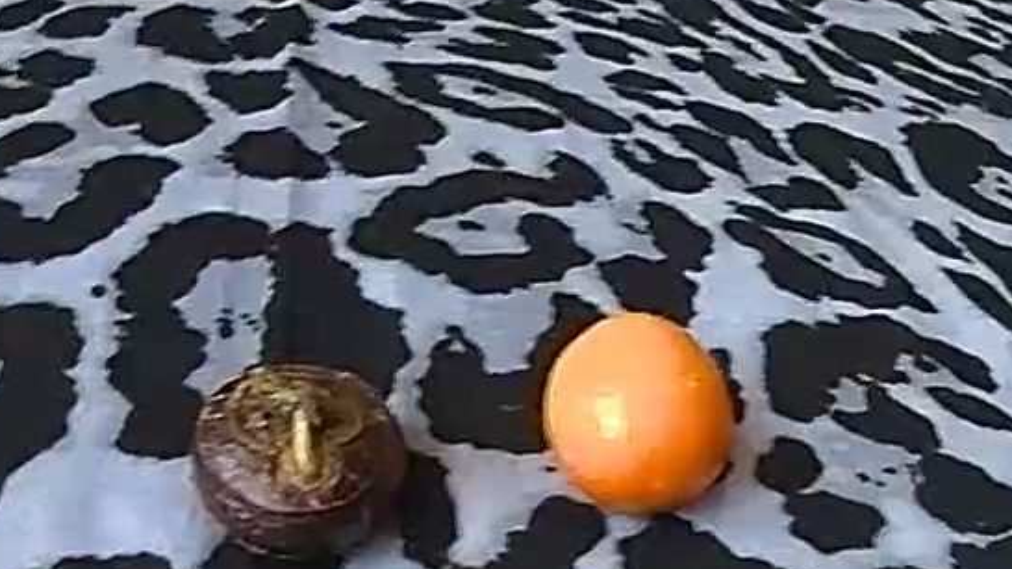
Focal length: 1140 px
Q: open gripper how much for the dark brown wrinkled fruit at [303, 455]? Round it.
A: approx. 4 cm
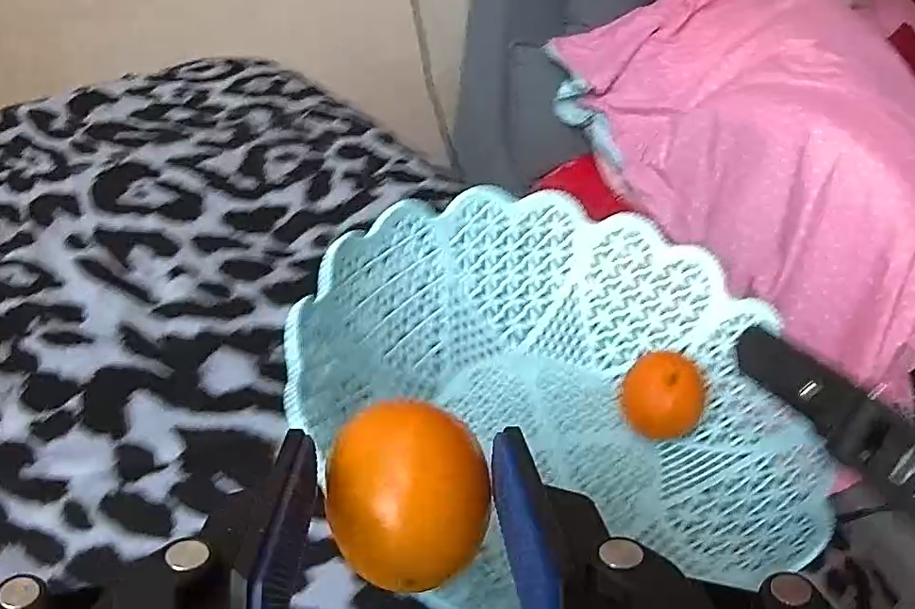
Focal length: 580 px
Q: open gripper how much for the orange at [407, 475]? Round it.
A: approx. 3 cm
